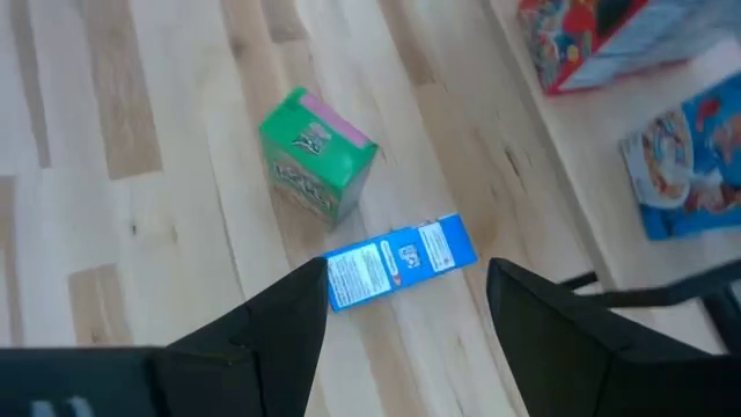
fingertip distance (the blue cereal box located at column 683, row 152)	20 cm
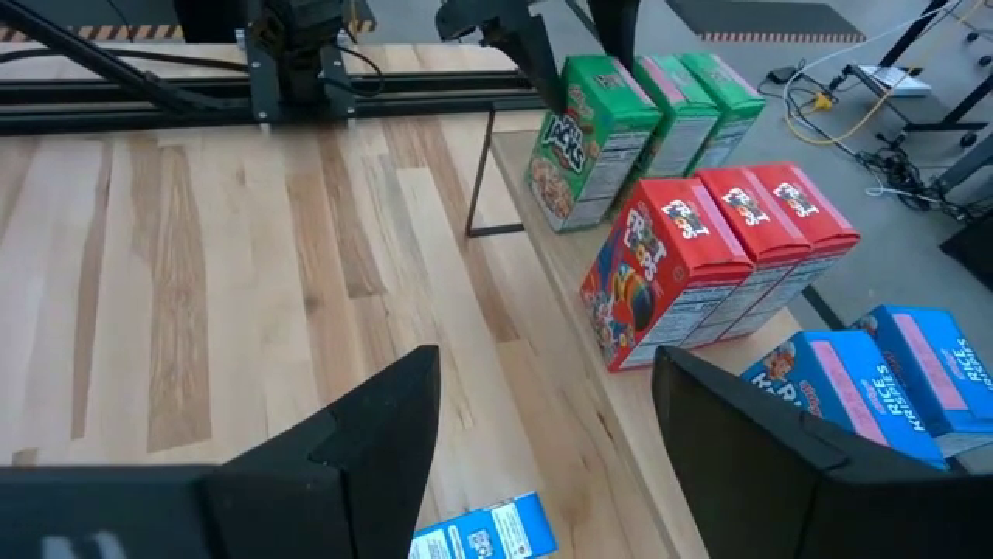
fingertip distance (the green box located at column 739, row 101)	35 cm
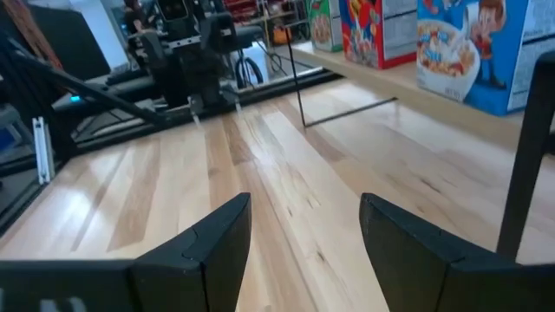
fingertip distance (the box located at column 484, row 37)	12 cm
